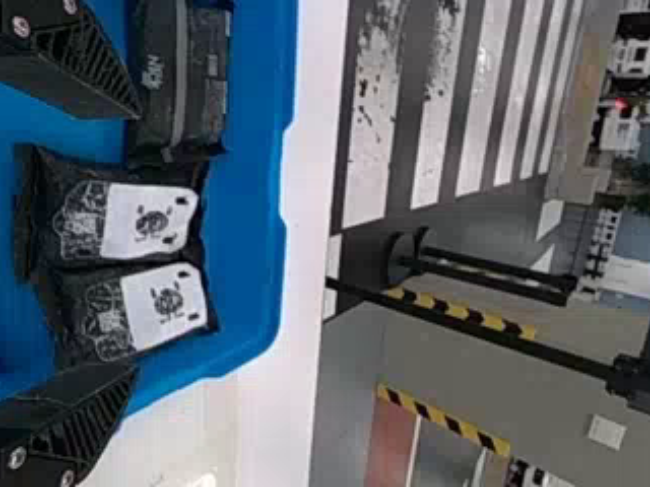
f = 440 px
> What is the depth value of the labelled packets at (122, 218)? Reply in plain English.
The camera is separated from the labelled packets at (122, 218) by 29 cm.
